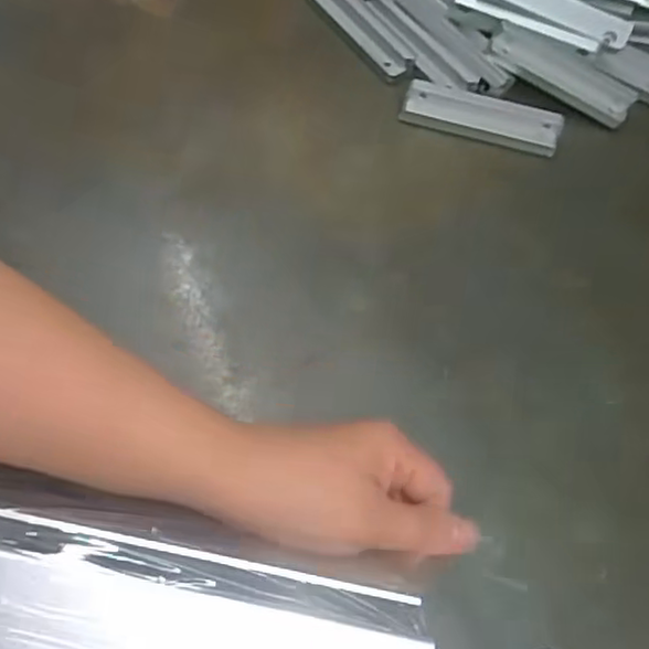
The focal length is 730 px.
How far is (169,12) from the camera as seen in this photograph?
0.515 metres

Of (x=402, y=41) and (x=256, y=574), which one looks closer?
(x=256, y=574)

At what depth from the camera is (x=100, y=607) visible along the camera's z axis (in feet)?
0.839

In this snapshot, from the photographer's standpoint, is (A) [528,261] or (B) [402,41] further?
(B) [402,41]

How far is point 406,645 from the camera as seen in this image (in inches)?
10.39

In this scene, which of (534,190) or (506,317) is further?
(534,190)

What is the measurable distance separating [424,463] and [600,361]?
5.80 inches

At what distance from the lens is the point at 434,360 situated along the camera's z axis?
0.411m

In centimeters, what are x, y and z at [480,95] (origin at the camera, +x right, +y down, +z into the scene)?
(9.9, -14.6, 47.8)

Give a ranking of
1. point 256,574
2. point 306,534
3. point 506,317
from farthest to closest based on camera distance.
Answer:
1. point 506,317
2. point 306,534
3. point 256,574

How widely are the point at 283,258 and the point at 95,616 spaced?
23.7 cm

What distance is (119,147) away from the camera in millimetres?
471

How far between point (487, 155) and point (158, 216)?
0.211 meters

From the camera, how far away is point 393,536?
31.3cm

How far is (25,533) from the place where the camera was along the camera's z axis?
0.867 feet

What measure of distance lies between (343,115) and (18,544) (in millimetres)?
333

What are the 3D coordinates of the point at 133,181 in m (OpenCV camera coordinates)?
(-0.120, -0.090, 0.454)

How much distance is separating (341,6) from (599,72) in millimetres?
177

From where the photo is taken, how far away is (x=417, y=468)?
0.326m

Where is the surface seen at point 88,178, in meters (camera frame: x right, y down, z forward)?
(-0.148, -0.092, 0.452)

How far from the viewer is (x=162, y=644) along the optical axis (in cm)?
25.4

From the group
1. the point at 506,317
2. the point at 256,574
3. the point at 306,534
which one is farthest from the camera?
the point at 506,317
